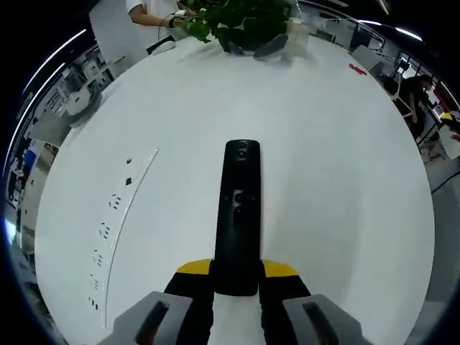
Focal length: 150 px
Can you estimate how wide the long black remote seen at 235,269 actually is? In mm, please. A rough figure will do.
35
